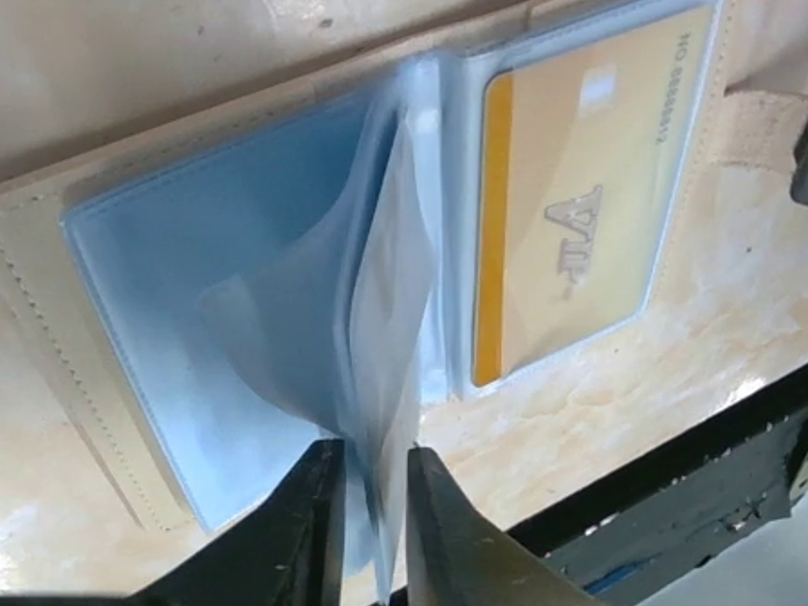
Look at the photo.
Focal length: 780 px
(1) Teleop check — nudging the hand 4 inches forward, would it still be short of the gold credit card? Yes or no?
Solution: No.
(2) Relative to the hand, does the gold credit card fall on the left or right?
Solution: Right.
